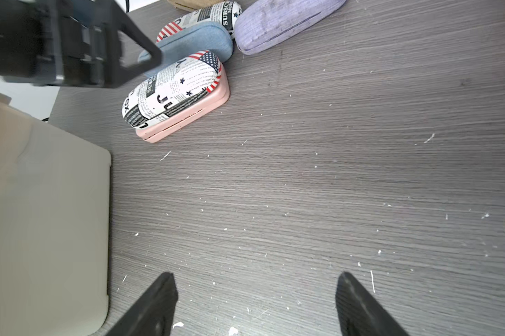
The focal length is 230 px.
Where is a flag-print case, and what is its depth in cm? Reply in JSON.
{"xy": [187, 89], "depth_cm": 29.9}
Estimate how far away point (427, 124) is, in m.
0.226
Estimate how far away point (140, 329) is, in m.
0.066
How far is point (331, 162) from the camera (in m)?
0.255
